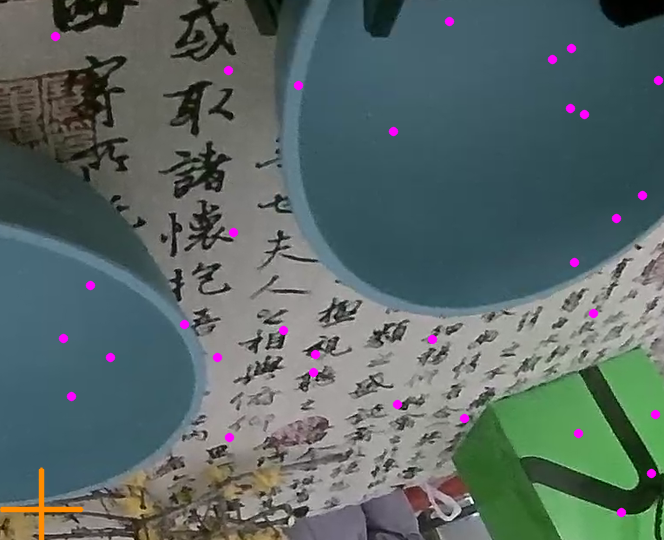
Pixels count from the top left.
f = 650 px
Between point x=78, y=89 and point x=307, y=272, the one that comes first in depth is point x=78, y=89.
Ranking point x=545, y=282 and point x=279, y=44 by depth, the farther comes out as point x=545, y=282.
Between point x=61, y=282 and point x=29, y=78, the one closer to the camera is point x=29, y=78.
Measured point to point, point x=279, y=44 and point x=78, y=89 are 4 inches apart.
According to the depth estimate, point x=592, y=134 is 8 inches from the camera.
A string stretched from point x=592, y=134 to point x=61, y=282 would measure 7 inches.
